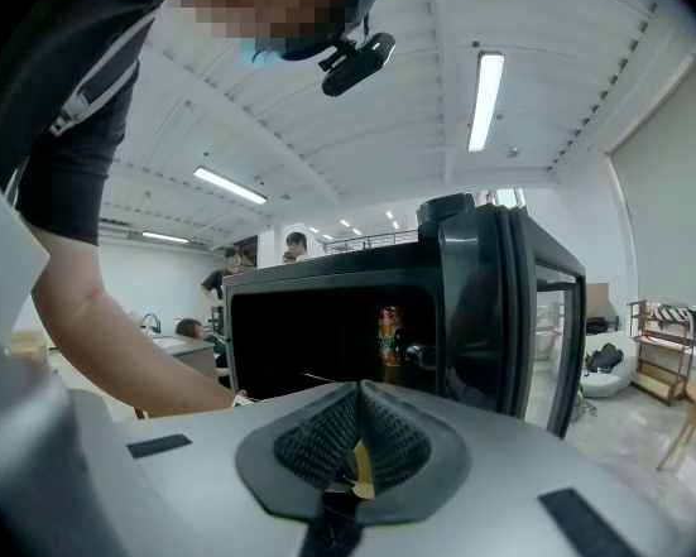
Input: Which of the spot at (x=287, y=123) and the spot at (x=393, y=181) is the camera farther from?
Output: the spot at (x=393, y=181)
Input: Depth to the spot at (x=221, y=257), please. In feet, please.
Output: 18.4 ft
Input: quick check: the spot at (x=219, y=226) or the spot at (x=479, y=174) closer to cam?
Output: the spot at (x=479, y=174)
